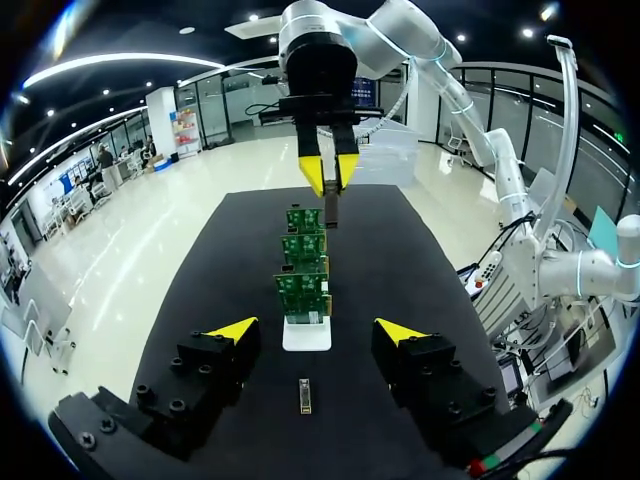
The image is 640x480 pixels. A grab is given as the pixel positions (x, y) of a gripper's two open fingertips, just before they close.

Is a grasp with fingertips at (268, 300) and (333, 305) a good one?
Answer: No

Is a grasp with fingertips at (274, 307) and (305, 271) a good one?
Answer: Yes

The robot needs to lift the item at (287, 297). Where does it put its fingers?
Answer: [[270, 290], [335, 285]]

